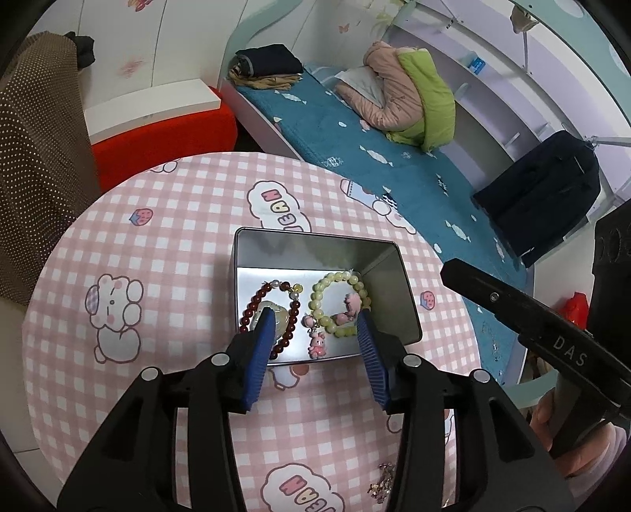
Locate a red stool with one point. x=165, y=138
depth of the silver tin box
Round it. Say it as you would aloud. twenty-two centimetres
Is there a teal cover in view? yes
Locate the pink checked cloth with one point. x=178, y=244
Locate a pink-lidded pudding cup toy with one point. not in view
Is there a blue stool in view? no
